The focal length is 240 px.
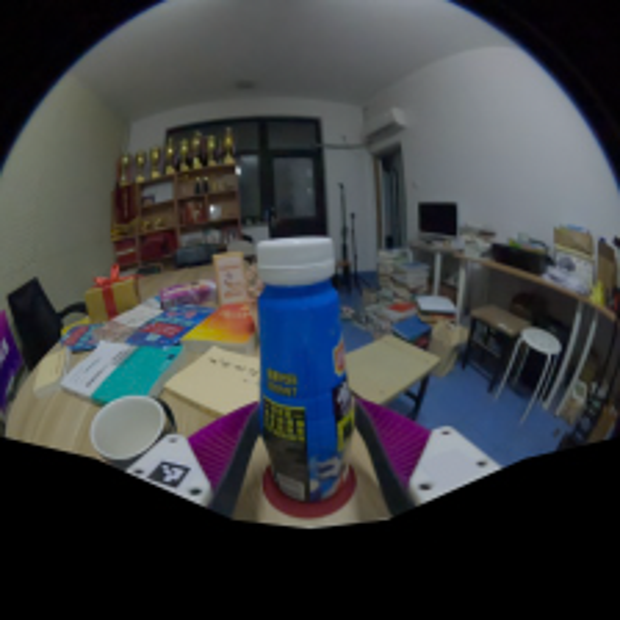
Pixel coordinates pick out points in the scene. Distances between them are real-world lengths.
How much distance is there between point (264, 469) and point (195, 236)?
10.589 feet

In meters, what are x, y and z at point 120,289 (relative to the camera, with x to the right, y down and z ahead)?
(-0.659, -0.067, 0.634)

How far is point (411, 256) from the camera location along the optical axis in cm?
231.1

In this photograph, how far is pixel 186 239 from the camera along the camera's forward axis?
279.5cm

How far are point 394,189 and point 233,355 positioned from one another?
3542 mm

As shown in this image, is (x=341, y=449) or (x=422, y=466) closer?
(x=422, y=466)

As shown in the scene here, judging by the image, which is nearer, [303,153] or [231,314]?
[231,314]

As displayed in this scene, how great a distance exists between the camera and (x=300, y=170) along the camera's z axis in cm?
309.4

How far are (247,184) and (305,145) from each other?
106.0 centimetres

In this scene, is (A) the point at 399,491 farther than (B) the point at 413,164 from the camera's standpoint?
No

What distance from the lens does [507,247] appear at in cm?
119.7

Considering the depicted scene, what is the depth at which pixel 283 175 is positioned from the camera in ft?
10.006

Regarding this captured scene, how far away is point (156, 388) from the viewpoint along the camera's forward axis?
12.36 inches

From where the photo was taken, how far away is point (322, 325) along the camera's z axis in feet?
0.346

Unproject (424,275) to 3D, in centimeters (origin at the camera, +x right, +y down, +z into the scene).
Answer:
(104.0, -30.5, 203.8)

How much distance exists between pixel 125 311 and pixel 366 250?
12.054ft

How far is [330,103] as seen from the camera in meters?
2.790

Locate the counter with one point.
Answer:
(70, 411)
